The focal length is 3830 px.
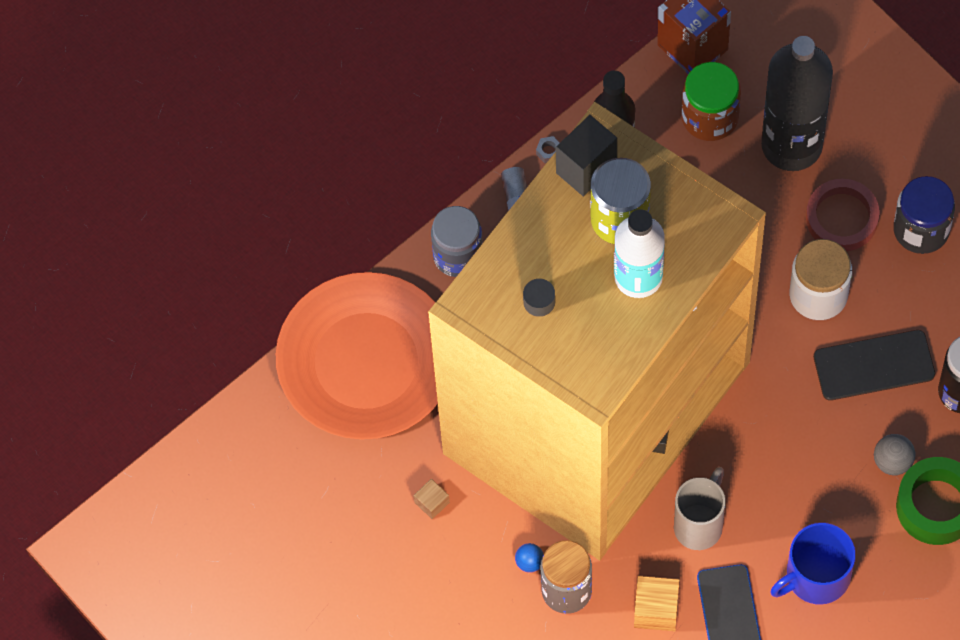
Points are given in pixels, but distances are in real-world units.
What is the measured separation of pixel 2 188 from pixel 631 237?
1780 millimetres

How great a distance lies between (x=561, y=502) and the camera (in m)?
5.103

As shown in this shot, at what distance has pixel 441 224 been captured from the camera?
529.5 cm

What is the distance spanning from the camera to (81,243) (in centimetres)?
612.7

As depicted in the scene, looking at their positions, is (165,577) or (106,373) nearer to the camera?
(165,577)

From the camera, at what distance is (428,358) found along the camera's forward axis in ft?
17.455

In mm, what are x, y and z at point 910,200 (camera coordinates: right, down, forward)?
(595, -165, 5290)

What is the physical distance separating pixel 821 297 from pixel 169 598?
0.982 m

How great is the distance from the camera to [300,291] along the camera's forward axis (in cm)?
608.5

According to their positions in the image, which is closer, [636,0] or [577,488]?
[577,488]

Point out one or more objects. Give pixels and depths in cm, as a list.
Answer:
- cube [656, 603]: 512.8 cm

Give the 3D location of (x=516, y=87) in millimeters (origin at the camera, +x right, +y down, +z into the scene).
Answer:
(59, -377, 6211)

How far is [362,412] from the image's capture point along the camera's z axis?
5.296 metres

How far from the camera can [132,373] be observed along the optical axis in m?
6.040

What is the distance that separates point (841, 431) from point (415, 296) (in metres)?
0.621

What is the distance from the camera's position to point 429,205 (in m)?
6.136

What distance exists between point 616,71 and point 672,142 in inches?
9.64

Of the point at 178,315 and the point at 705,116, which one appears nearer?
the point at 705,116
